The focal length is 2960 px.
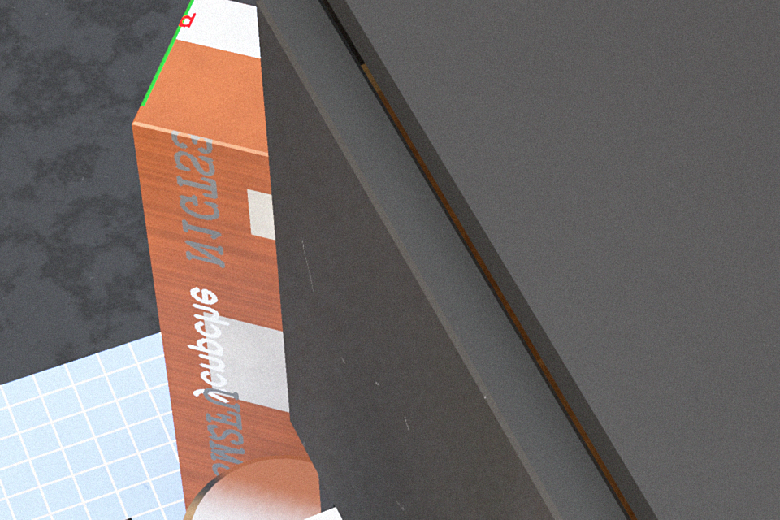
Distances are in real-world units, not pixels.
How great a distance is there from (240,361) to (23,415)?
0.510 feet

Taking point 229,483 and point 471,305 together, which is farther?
point 229,483

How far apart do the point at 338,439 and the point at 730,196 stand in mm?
152

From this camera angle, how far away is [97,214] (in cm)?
231.1

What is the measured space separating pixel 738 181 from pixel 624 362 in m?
0.046

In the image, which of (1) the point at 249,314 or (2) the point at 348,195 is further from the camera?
(1) the point at 249,314

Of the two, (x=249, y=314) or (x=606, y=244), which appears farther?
(x=249, y=314)

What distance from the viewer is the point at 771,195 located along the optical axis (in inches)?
21.22

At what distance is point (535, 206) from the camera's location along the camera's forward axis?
538mm

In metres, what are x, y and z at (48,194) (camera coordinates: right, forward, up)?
(-0.268, 2.324, 0.051)

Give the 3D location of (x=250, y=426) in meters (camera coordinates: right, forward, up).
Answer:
(-0.048, 1.024, -0.058)

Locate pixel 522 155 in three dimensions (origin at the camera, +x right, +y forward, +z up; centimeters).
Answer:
(2.5, 54.5, 1.9)

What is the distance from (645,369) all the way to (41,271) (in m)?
1.790

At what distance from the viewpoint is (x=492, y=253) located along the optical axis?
0.535 meters

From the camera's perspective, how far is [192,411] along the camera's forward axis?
1027mm

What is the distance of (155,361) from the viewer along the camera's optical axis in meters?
1.132

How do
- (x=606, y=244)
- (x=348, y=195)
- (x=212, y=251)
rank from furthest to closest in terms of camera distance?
(x=212, y=251) > (x=348, y=195) > (x=606, y=244)

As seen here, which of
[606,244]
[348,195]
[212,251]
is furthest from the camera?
[212,251]

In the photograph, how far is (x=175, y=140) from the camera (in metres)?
0.905

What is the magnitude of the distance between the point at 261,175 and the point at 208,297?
76 millimetres

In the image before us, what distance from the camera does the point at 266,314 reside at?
0.965 metres

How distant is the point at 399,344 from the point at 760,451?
0.094m

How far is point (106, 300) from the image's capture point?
2.261m
